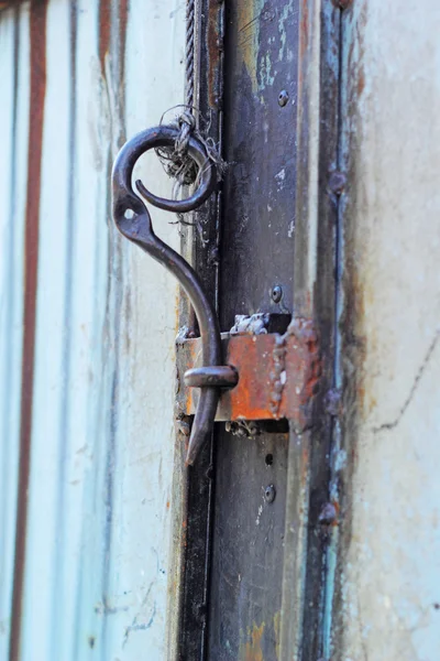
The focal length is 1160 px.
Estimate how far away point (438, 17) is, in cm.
54.6
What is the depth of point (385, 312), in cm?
55.8
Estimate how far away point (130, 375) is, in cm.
81.5
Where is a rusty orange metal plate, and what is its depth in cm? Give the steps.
Pixel: (261, 375)
Endpoints: (178, 387), (320, 367)
Span in the image = sqrt((320 - 178)**2 + (387 - 367)**2) = 143 px
True span ~ 7.2 cm
Depth = focal length * true span / span in the image = 1160 * 7.2 / 143 = 58.4 cm
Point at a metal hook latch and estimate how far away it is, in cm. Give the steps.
Pixel: (172, 261)
Endpoints: (142, 132), (195, 459)
Span in the image = sqrt((195 - 142)**2 + (459 - 132)**2) = 331 px
True span ~ 18.3 cm
Depth = focal length * true span / span in the image = 1160 * 18.3 / 331 = 64.1 cm
